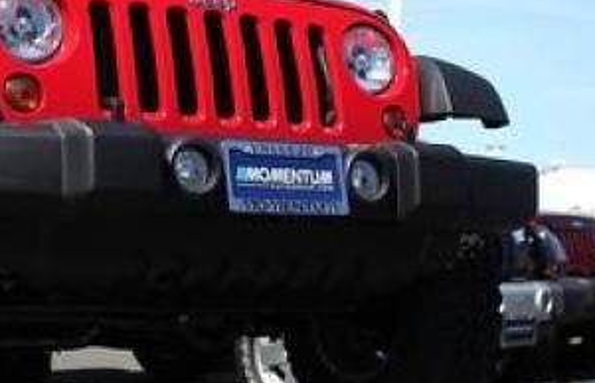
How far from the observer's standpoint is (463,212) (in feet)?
13.1

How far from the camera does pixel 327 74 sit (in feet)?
13.4

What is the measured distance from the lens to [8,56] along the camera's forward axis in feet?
11.6

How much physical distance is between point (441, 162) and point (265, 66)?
22.1 inches

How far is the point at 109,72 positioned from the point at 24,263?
563 millimetres

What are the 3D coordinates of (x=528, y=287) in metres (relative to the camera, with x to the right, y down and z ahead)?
(1.39, 0.58, 8.56)

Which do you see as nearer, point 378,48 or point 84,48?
point 84,48

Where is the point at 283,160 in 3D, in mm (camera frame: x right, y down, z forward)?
(-37, -81, 3693)

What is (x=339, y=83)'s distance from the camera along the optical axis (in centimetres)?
409

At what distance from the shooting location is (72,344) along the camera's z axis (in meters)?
4.73

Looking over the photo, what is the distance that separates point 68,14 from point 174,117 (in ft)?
1.28

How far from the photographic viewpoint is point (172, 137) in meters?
3.50

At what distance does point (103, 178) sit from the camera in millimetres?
3320

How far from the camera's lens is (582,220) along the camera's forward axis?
1049cm

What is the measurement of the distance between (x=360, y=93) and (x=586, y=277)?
6375 mm

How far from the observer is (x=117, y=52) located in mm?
3669

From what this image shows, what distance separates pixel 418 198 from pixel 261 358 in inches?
161

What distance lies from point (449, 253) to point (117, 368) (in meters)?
7.15

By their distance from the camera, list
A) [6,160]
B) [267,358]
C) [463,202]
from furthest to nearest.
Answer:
[267,358] → [463,202] → [6,160]

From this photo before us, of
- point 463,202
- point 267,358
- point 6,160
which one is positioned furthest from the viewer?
point 267,358

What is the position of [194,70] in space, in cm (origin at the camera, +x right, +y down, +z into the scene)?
(-28, -33, 380)

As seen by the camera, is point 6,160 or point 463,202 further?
point 463,202
